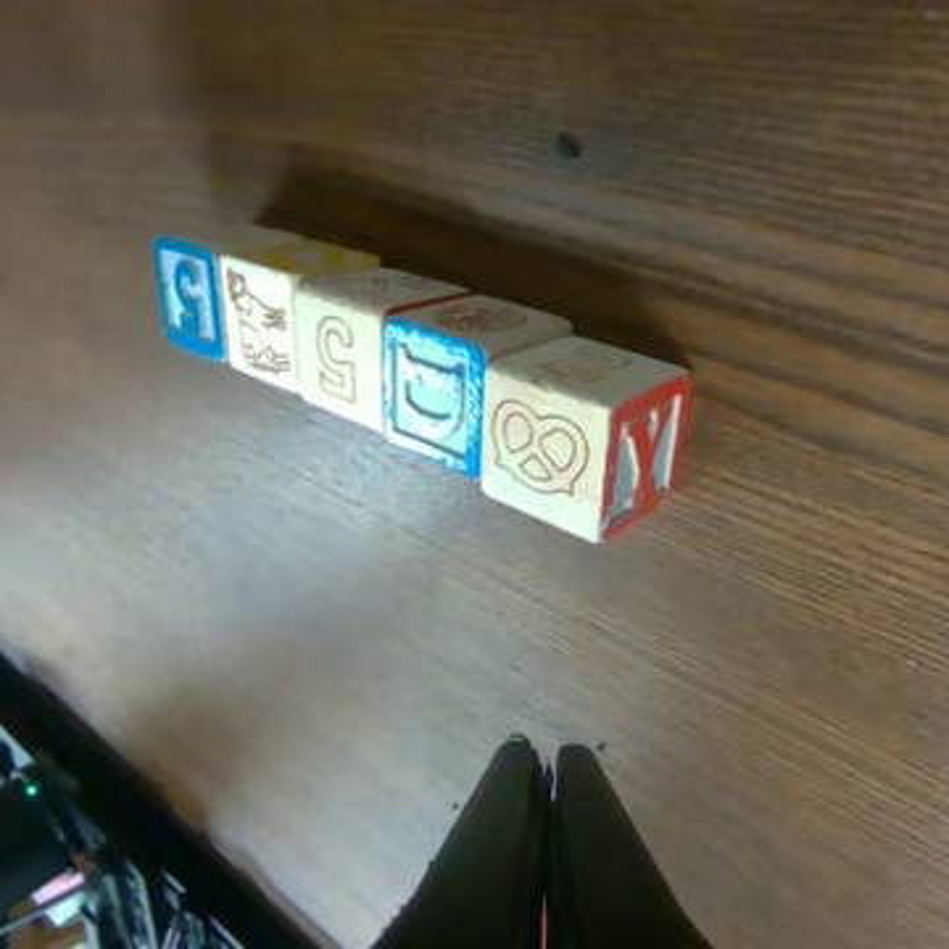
Prompt: What's the spacing between the jaw tips and the blue-faced block at column 446, row 338? Measure in m. Return JSON.
Response: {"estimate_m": 0.104}

